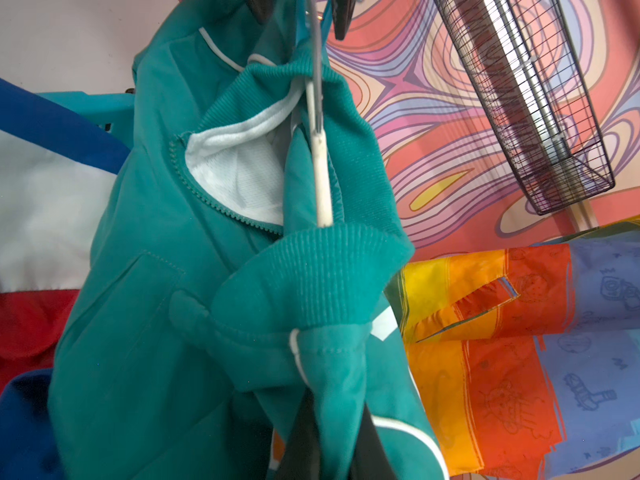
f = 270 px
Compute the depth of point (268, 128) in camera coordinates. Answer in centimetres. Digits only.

14.8

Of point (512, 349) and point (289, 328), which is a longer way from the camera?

point (512, 349)

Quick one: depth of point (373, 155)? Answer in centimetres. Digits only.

14.4

